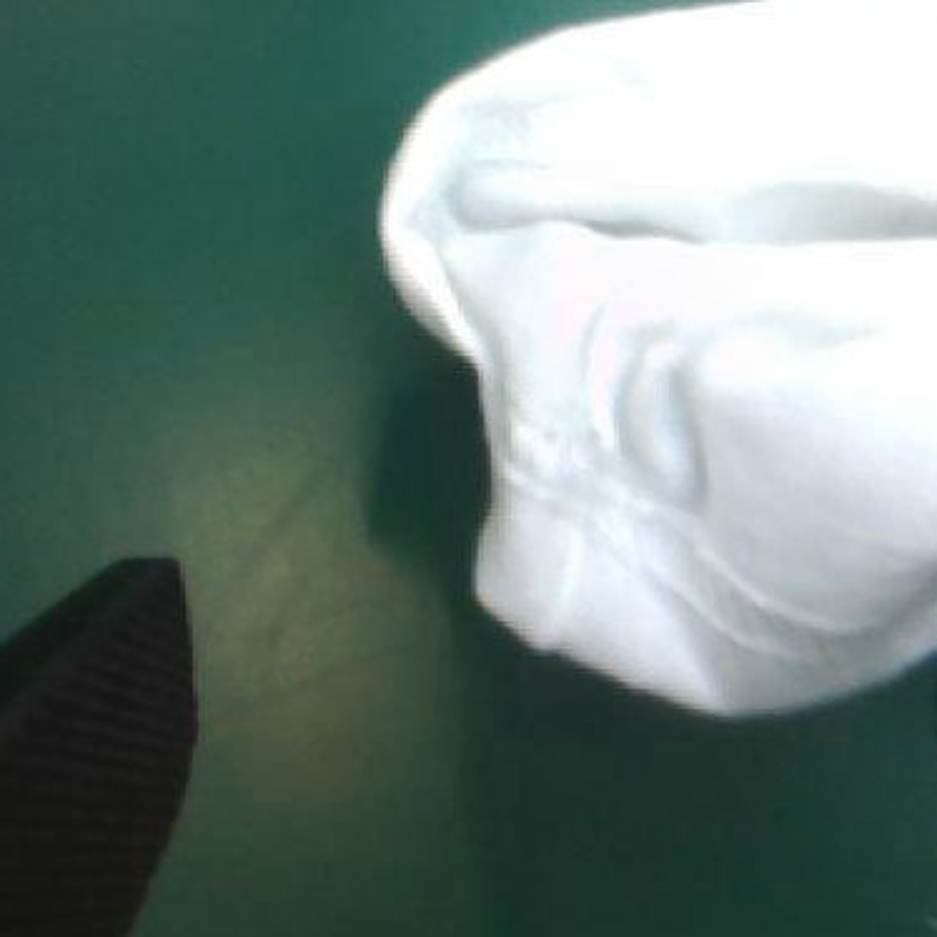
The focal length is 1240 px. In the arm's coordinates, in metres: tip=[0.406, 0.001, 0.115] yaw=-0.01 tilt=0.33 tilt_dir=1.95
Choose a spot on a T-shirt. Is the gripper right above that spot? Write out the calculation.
T-shirt: at (900, 409)
Spot straight below the gripper: (585, 627)
Gap right in the image ≈ 0.031 m
Gap up in the image ≈ 0.022 m
Image right, in the arm's axes = (cos(yaw), sin(yaw)) = (cos(-0.01), sin(-0.01)) = (1.000, -0.010)
Image up, in the arm's axes = (-sin(yaw), cos(yaw)) = (0.010, 1.000)
Move = gap right × image right + gap up × image up = 0.031 × (1.000, -0.010) + 0.022 × (0.010, 1.000) = (0.031, 0.022) m
New position = tip + move = (0.406, 0.001) + (0.031, 0.022) = (0.437, 0.023) m
Distance to move = √(0.031² + 0.022²) = 0.038 m
Lined up (within 0.02 m)? 0.038 ≥ 0.02, so no
